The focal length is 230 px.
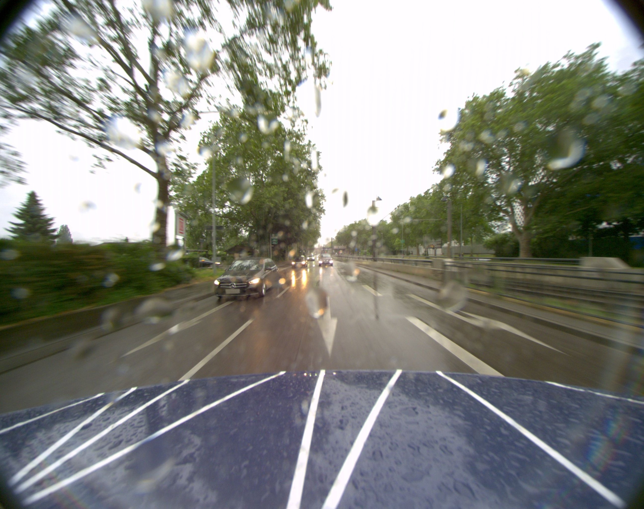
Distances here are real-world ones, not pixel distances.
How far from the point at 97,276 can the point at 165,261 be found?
455 cm

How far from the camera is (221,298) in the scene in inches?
310

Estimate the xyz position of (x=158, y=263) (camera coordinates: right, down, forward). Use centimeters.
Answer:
(-799, 30, 1100)

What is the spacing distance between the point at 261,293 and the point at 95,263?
5362mm

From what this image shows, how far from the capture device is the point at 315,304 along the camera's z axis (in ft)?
25.0

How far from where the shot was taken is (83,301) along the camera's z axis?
6.88 m

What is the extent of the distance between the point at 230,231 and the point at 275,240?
10.5 metres

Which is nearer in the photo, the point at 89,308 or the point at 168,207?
the point at 89,308

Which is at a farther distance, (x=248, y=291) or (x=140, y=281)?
(x=140, y=281)

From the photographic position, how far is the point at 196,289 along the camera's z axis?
1095 cm

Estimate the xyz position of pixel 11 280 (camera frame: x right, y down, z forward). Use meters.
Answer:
(-7.33, 0.54, 5.32)

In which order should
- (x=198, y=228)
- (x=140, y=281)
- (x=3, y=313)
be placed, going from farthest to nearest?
(x=198, y=228) > (x=140, y=281) > (x=3, y=313)

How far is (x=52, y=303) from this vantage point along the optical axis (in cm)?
615

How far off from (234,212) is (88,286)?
30832mm

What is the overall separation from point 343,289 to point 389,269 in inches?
336

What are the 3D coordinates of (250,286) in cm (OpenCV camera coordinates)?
(-267, 106, 826)

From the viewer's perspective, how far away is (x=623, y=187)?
22.6 meters

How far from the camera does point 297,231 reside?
154 feet

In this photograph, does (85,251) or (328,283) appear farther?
(328,283)

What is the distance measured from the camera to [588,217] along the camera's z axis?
28504 millimetres

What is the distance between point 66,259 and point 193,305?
3632 millimetres

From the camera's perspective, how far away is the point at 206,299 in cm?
909

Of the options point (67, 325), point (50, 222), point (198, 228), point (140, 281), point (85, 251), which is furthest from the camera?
point (198, 228)
